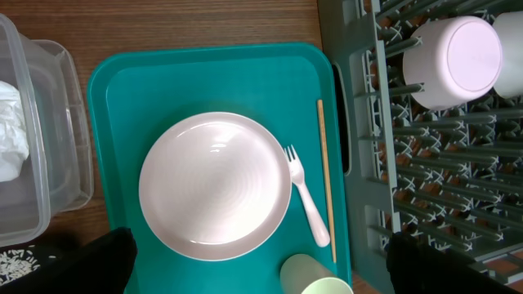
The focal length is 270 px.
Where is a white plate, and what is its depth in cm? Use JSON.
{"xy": [216, 184], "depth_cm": 34.4}
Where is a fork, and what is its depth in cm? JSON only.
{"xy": [322, 238], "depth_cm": 37.9}
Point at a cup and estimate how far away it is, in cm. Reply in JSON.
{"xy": [306, 278], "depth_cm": 30.9}
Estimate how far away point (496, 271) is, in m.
0.360
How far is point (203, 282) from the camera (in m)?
0.353
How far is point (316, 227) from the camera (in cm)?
37.5
